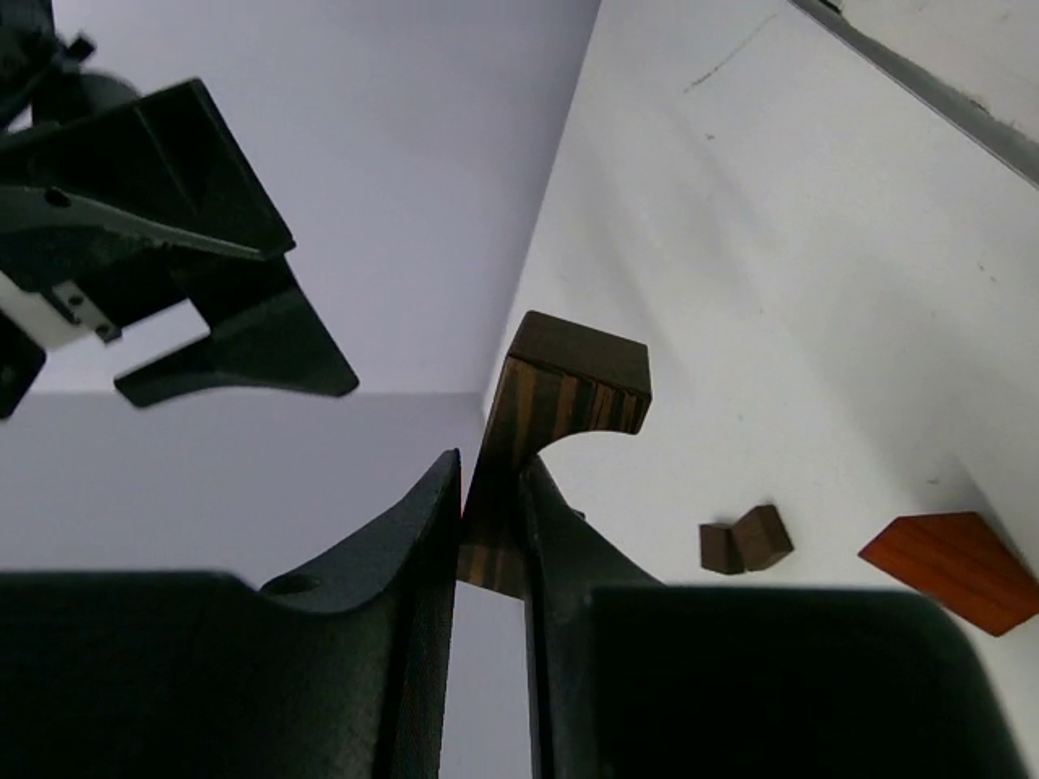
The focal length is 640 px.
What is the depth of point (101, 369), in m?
0.848
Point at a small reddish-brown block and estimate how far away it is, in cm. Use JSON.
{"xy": [947, 555], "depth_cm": 24.5}
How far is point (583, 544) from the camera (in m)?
0.093
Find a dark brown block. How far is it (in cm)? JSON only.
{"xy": [719, 555], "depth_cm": 40.3}
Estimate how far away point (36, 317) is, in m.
0.274
